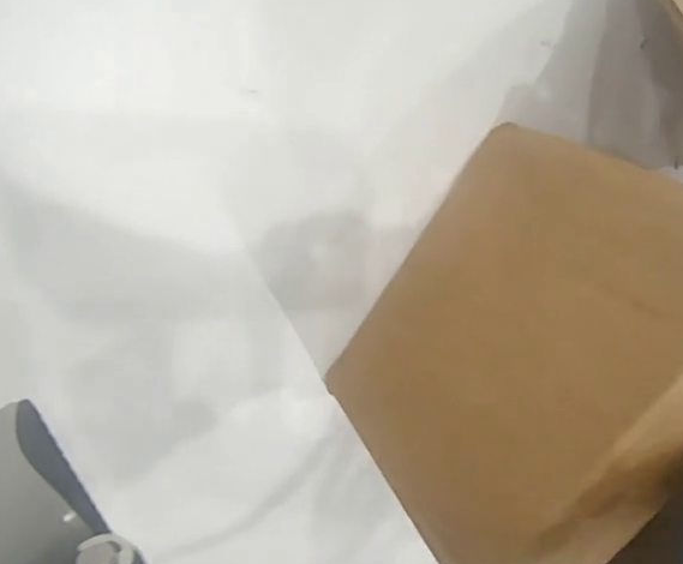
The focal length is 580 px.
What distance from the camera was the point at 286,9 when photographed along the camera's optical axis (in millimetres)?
124

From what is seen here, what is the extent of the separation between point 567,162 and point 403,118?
0.038 m

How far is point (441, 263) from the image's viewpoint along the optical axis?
0.143 metres

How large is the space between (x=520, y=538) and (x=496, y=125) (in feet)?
0.327

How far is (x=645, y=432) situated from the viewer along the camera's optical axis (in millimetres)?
93

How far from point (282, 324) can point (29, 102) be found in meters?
0.068

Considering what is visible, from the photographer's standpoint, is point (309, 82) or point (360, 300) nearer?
point (309, 82)

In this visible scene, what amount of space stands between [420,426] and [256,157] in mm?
68

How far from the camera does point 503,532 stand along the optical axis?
10.3 cm

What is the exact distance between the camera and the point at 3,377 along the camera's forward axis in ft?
0.433

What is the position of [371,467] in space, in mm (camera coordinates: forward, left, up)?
(184, -9, -60)

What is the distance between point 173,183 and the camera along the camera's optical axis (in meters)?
0.129

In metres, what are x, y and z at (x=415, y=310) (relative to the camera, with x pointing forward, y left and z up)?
(0.144, -0.018, -0.007)

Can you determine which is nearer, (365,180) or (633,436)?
(633,436)

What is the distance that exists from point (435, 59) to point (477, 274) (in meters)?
0.048

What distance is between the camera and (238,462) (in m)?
0.164

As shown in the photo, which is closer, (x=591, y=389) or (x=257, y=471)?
(x=591, y=389)

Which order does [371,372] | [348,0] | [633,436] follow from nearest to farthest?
1. [633,436]
2. [348,0]
3. [371,372]

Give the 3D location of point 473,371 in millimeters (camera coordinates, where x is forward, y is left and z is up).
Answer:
(123, -29, -19)

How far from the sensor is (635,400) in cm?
9.3

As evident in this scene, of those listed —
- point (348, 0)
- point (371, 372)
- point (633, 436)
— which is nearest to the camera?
point (633, 436)

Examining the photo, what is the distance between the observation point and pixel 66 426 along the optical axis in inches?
5.56

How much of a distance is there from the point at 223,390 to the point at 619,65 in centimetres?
13.3
